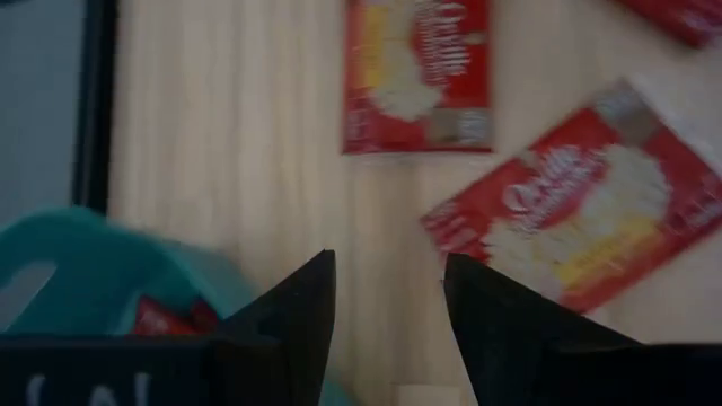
Please say distance from gripper finger tip until the teal basket seen at (81, 265). Answer in m.
Answer: 0.217 m
Fingertips to the popcorn bag seen at (600, 203), what's the distance? Answer in m.
Answer: 0.182 m
